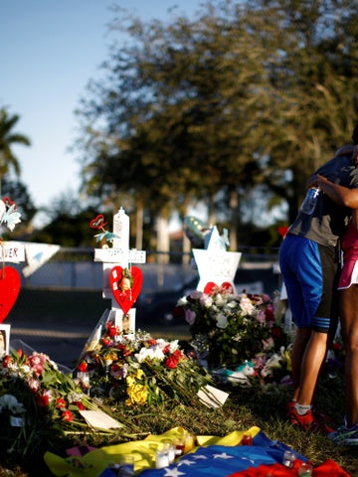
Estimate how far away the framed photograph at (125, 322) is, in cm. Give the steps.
Endpoints: (132, 308), (132, 333)
Physical size ~ 20.2 cm
Size in the image = 333 - 308 = 25 px
Focal length ~ 660 px
Depth = focal length * physical size / size in the image = 660 * 20.2 / 25 = 533.3 cm
